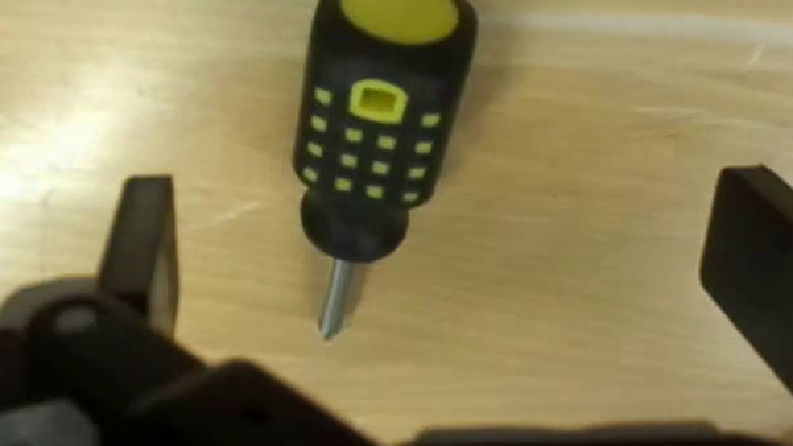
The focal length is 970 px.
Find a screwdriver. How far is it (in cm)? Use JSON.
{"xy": [389, 54], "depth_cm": 19.0}
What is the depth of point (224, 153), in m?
0.267
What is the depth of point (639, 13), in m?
0.226
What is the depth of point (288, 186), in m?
0.268
